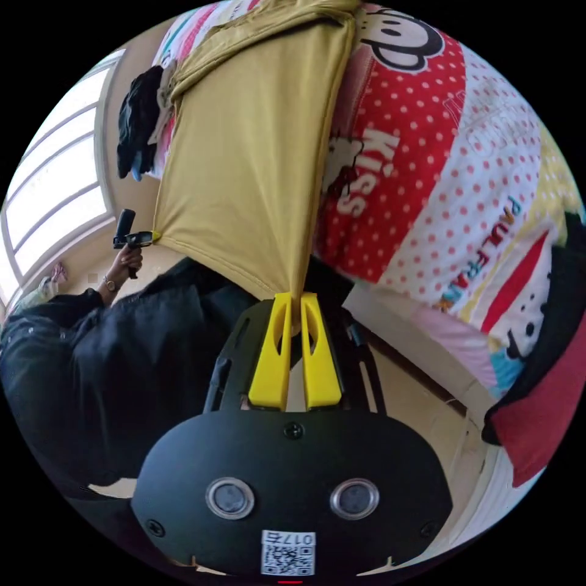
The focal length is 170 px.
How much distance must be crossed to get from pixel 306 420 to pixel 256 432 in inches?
0.66

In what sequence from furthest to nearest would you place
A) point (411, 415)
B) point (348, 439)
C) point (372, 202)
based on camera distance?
point (411, 415) → point (372, 202) → point (348, 439)

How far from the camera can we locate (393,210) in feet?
0.507

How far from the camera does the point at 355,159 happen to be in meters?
0.144

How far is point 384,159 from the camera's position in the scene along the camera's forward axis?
0.420 ft

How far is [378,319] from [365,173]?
2.976 ft

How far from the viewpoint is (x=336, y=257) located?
0.776ft

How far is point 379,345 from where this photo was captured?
0.964 meters

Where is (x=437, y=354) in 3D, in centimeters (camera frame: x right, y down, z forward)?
(81.9, 30.4, 73.1)

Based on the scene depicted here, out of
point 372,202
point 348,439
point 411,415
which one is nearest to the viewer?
point 348,439

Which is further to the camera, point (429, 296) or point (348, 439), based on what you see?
point (429, 296)

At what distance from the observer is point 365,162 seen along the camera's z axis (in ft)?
0.461

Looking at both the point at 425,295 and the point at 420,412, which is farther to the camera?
the point at 420,412

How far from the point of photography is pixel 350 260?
8.75 inches

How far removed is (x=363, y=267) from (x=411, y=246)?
6.9 centimetres

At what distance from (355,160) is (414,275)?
0.500ft

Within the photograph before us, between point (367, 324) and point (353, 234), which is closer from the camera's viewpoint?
point (353, 234)

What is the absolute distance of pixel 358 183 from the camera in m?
0.159

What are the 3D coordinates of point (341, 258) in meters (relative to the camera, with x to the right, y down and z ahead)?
(0.068, -0.059, 0.231)

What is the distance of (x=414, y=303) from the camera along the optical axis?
19.9 centimetres

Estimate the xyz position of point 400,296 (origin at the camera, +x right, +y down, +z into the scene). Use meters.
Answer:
(0.148, -0.005, 0.210)

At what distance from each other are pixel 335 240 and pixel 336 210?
0.041m

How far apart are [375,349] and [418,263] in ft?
3.030
